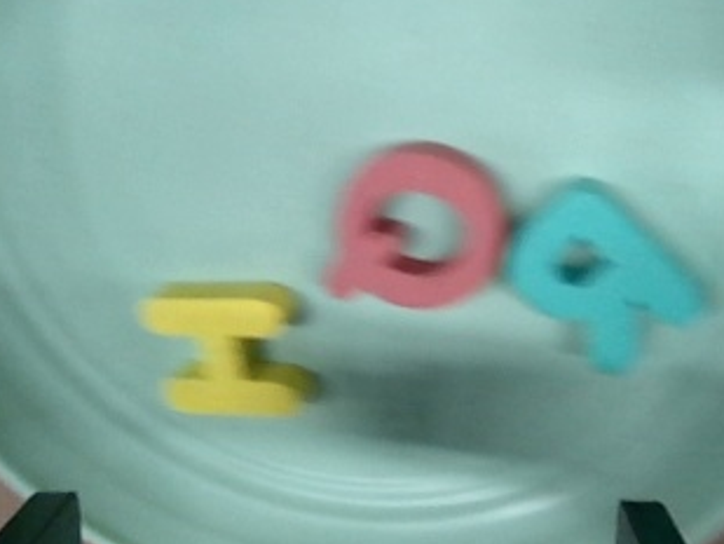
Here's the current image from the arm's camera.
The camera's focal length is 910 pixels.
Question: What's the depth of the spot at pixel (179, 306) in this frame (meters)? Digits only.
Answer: 0.197

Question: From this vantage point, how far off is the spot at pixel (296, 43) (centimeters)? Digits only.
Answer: 17.2

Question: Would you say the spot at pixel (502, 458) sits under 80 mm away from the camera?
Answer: no

